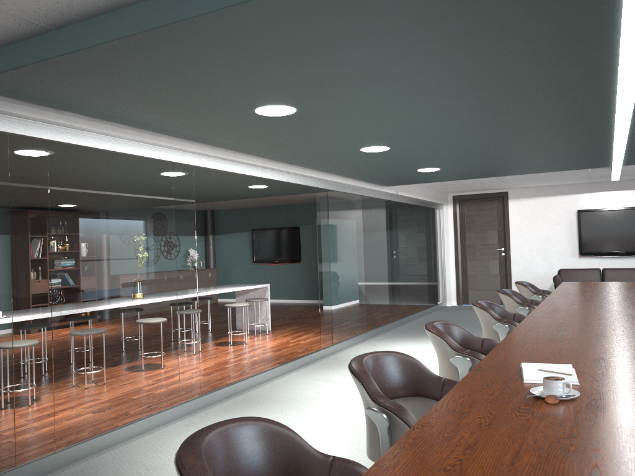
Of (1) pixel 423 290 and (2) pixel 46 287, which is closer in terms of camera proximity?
(2) pixel 46 287

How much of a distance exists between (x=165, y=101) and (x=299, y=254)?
9308 mm

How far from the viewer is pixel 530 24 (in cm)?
211

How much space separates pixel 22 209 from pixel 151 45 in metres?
1.39

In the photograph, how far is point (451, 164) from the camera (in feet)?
18.9

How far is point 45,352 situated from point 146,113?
58.3 inches

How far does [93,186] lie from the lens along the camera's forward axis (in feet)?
11.3

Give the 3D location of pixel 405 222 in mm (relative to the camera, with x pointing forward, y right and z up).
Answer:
(8706, 1389, 250)

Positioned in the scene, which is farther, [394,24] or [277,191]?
[277,191]

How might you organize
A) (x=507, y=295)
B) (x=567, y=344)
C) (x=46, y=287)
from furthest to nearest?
(x=507, y=295) → (x=46, y=287) → (x=567, y=344)

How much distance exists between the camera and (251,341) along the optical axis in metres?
7.27

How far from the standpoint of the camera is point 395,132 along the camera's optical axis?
4.05 m

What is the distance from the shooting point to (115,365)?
3524 millimetres

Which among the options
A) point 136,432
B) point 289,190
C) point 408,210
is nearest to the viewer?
point 136,432

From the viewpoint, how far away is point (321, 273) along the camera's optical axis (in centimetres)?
612

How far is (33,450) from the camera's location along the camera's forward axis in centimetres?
301

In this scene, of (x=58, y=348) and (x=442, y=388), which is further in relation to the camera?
(x=58, y=348)

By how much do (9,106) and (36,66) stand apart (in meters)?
0.62

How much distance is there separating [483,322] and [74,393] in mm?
2773

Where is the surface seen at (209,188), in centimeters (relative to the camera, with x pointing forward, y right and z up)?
(719, -141, 64)

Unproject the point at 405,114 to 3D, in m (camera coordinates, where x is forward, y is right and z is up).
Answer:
(3.48, 0.56, 0.78)

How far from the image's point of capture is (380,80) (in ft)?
9.03

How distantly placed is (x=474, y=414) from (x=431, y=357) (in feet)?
14.4
